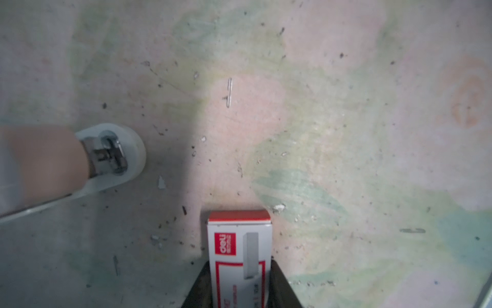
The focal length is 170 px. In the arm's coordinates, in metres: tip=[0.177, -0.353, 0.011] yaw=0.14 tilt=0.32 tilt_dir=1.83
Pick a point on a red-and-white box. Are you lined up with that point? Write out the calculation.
Red-and-white box: pixel (239, 232)
Where the gripper would land: (238, 268)
Offset right in the picture ≈ 0.002 m
Offset up in the picture ≈ 0.025 m
Picture right, in the arm's axes = (cos(yaw), sin(yaw)) = (cos(0.14), sin(0.14)) = (0.990, 0.140)
Picture up, in the arm's axes = (-sin(yaw), cos(yaw)) = (-0.140, 0.990)
Move = offset right · picture right + offset up · picture up = 0.002 · (0.990, 0.140) + 0.025 · (-0.140, 0.990) = (-0.002, 0.025) m
New position = tip + move = (0.177, -0.353) + (-0.002, 0.025) = (0.175, -0.328) m
Distance to move = √((-0.002)² + 0.025²) = 0.025 m
Lined up (within 0.02 m)? 0.025 ≥ 0.02, so no
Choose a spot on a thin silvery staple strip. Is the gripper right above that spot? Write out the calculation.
Thin silvery staple strip: pixel (229, 92)
Where the gripper would land: (238, 268)
Offset right in the picture ≈ -0.004 m
Offset up in the picture ≈ 0.085 m
Picture right, in the arm's axes = (cos(yaw), sin(yaw)) = (cos(0.14), sin(0.14)) = (0.990, 0.140)
Picture up, in the arm's axes = (-sin(yaw), cos(yaw)) = (-0.140, 0.990)
Move = offset right · picture right + offset up · picture up = -0.004 · (0.990, 0.140) + 0.085 · (-0.140, 0.990) = (-0.016, 0.084) m
New position = tip + move = (0.177, -0.353) + (-0.016, 0.084) = (0.161, -0.269) m
Distance to move = √((-0.016)² + 0.084²) = 0.086 m
Lined up (within 0.02 m)? 0.086 ≥ 0.02, so no
